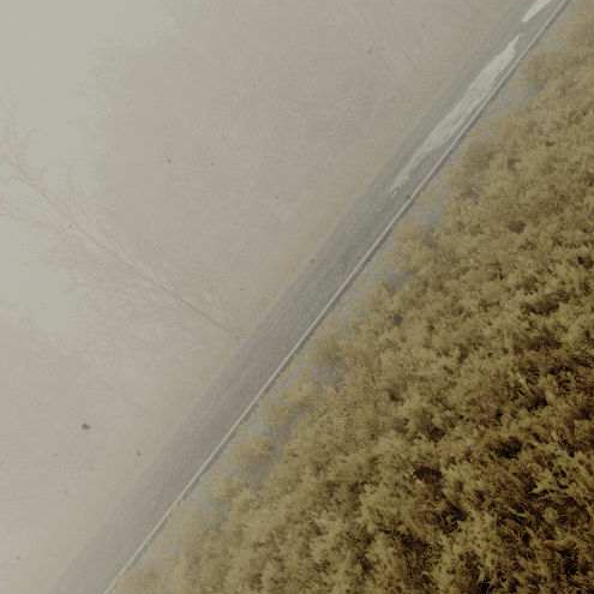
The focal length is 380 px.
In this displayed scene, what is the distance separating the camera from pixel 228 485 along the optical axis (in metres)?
8.31

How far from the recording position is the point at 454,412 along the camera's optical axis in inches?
196

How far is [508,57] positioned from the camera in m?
13.9

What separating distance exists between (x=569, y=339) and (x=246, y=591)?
17.8 ft

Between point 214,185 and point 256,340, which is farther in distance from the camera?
point 214,185

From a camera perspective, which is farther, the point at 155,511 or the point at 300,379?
the point at 155,511

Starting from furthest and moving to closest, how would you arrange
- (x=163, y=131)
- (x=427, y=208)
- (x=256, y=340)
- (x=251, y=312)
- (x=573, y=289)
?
(x=163, y=131)
(x=251, y=312)
(x=256, y=340)
(x=427, y=208)
(x=573, y=289)

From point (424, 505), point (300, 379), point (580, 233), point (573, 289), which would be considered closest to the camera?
point (424, 505)

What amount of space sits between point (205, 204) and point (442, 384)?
2826 cm

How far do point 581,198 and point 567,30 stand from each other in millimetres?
6861

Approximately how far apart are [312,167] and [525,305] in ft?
102

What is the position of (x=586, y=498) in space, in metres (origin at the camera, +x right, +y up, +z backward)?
(2.60, -1.81, -3.17)

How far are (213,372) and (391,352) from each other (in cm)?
1453

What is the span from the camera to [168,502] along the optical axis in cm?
1132

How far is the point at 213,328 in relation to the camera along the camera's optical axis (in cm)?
3137

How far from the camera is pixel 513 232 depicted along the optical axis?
6240mm

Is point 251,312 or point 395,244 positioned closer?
point 395,244

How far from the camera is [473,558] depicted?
11.5 ft

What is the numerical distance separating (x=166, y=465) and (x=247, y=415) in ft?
17.4
